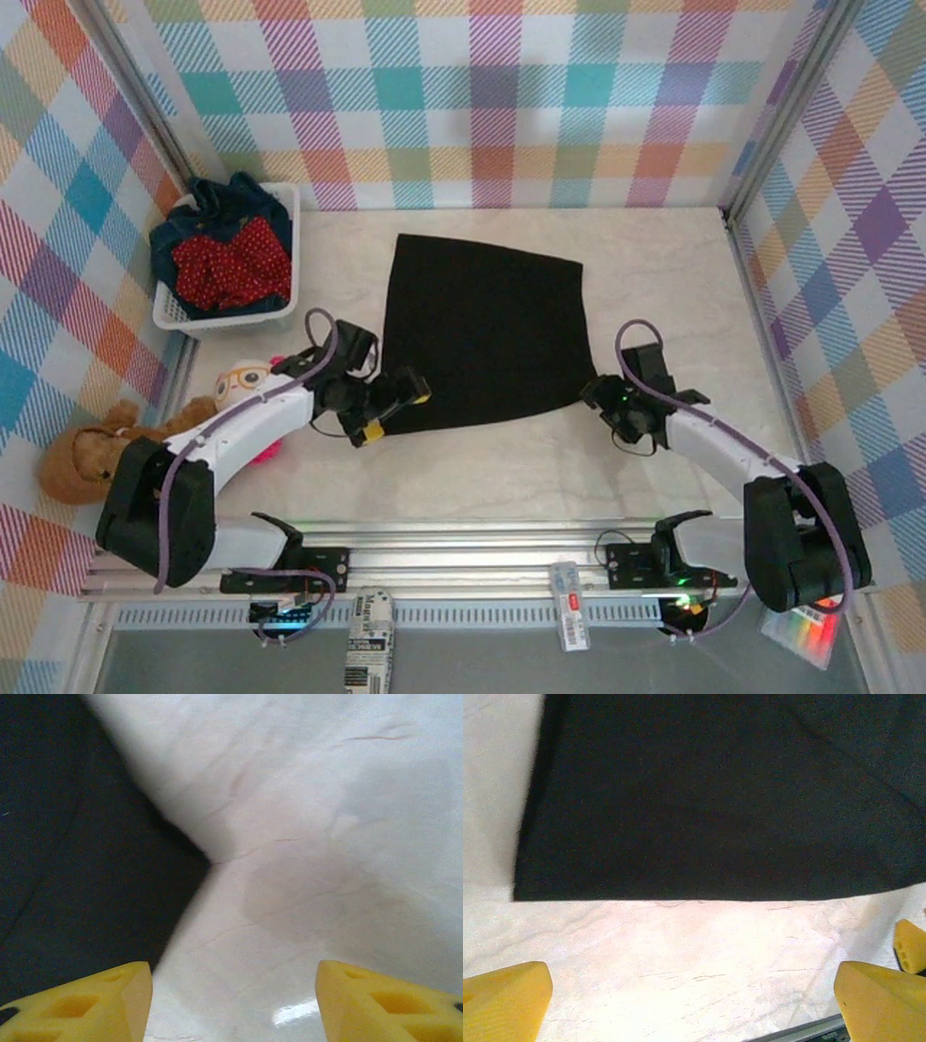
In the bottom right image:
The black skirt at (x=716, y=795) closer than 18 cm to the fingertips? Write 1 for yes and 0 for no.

1

